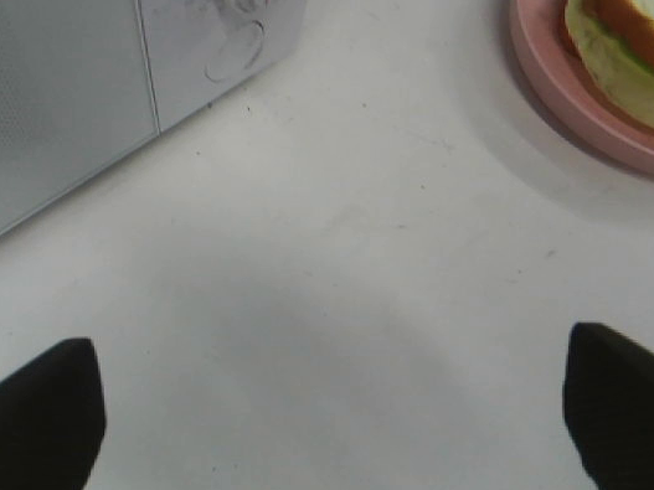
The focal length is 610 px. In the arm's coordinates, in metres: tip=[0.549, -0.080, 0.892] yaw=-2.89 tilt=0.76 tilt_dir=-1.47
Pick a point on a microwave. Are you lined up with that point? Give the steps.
Microwave: at (77, 47)
Where the gripper would land if lowered vertically: (264, 420)
Offset right in the picture ≈ -0.080 m
Offset up in the picture ≈ 0.121 m
Picture right, in the arm's axes = (cos(yaw), sin(yaw)) = (cos(-2.89), sin(-2.89)) = (-0.969, -0.249)
Picture up, in the arm's axes = (-sin(yaw), cos(yaw)) = (0.249, -0.969)
Move = offset right × picture right + offset up × picture up = -0.080 × (-0.969, -0.249) + 0.121 × (0.249, -0.969) = (0.108, -0.097) m
Goal = tip + move = (0.549, -0.080) + (0.108, -0.097) = (0.657, -0.177) m
Distance to move = √(0.108² + (-0.097)²) = 0.145 m
Lined up (within 0.02 m)? 0.145 ≥ 0.02, so no
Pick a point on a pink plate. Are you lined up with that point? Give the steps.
Pink plate: at (557, 75)
Where the gripper would land if lowered vertically: (264, 420)
Offset right in the picture ≈ 0.170 m
Offset up in the picture ≈ 0.205 m
Picture right, in the arm's axes = (cos(yaw), sin(yaw)) = (cos(-2.89), sin(-2.89)) = (-0.969, -0.249)
Picture up, in the arm's axes = (-sin(yaw), cos(yaw)) = (0.249, -0.969)
Move = offset right × picture right + offset up × picture up = 0.170 × (-0.969, -0.249) + 0.205 × (0.249, -0.969) = (-0.114, -0.241) m
Goal = tip + move = (0.549, -0.080) + (-0.114, -0.241) = (0.435, -0.321) m
Distance to move = √((-0.114)² + (-0.241)²) = 0.267 m
Lined up (within 0.02 m)? 0.267 ≥ 0.02, so no
